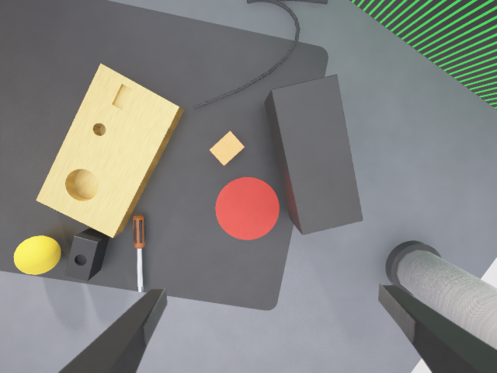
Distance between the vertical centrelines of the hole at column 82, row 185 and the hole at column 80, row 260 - 0.111 metres
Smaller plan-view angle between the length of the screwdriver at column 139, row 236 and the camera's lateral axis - 89°
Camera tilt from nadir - 8°
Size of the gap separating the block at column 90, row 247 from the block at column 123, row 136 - 0.013 metres
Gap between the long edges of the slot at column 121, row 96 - 0.016 metres
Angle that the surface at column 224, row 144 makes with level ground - 0°
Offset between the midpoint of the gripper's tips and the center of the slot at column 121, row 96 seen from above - 0.224 metres
